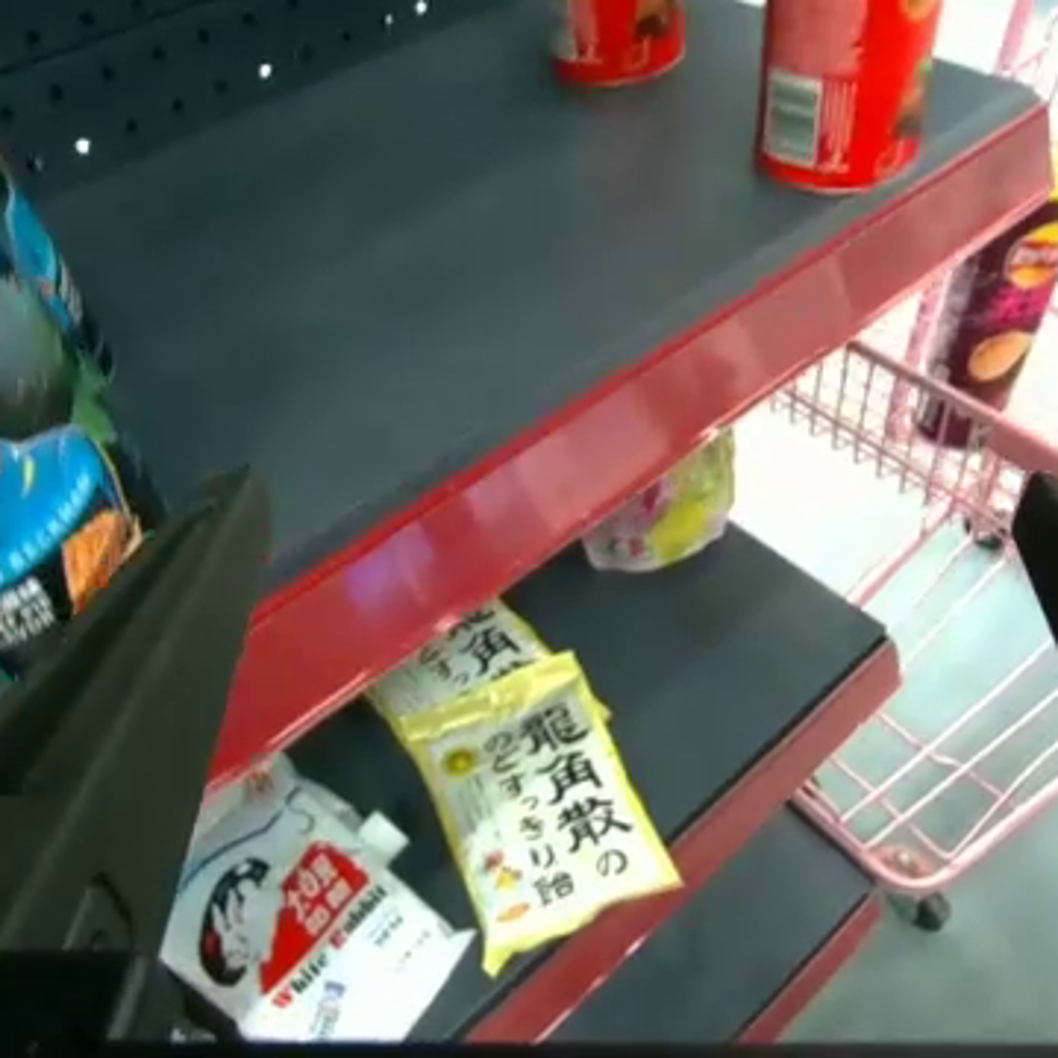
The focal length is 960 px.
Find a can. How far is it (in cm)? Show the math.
Location: (844, 45)
Endpoints: (763, 87), (921, 99)
Size in the image = √((921 − 763)² + (99 − 87)²) = 158 px
Physical size ≈ 6.0 cm
Depth = focal length × physical size ÷ size in the image = 960 × 6.0 ÷ 158 = 36.5 cm
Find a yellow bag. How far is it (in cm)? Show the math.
Location: (556, 841)
Endpoints: (454, 845), (622, 768)
Size in the image = √((622 − 454)² + (845 − 768)²) = 185 px
Physical size ≈ 12.3 cm
Depth = focal length × physical size ÷ size in the image = 960 × 12.3 ÷ 185 = 63.8 cm
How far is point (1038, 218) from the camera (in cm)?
60.6
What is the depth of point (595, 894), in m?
0.603
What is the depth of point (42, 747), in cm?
8.3
